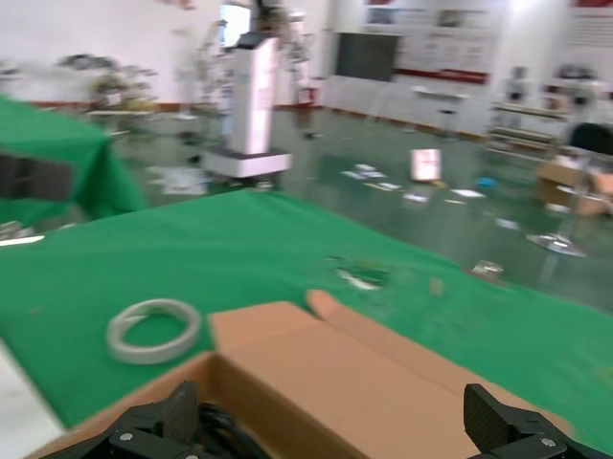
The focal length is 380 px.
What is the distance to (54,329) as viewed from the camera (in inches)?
15.71

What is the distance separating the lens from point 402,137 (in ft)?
17.91

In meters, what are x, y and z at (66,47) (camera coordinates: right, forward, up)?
(-2.806, 4.301, 2.145)

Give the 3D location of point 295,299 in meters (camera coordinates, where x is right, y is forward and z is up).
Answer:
(-0.018, 0.510, -0.092)

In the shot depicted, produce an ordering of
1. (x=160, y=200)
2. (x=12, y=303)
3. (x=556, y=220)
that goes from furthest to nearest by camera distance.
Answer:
1. (x=556, y=220)
2. (x=160, y=200)
3. (x=12, y=303)

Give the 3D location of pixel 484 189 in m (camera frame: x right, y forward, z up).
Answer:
(1.763, 3.752, 0.424)

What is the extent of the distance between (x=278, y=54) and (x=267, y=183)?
997 mm

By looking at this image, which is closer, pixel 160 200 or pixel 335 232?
pixel 335 232

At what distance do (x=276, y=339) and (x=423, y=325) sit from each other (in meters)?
0.21

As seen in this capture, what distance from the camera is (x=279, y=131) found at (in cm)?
513.7

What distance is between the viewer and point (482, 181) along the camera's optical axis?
3.98 m

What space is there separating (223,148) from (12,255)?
2.68 m

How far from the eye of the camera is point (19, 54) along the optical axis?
406.9 cm

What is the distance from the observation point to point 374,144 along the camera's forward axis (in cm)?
498.5

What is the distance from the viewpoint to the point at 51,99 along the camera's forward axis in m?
4.37

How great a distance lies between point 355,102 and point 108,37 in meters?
3.59

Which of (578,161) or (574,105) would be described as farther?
(574,105)

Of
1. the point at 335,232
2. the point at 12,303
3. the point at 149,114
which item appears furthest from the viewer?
the point at 149,114

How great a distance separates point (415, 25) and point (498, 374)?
5987 millimetres

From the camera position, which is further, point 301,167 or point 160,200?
point 301,167

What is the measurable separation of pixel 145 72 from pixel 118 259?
518.7 centimetres

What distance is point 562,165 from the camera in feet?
10.63

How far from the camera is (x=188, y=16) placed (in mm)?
4966
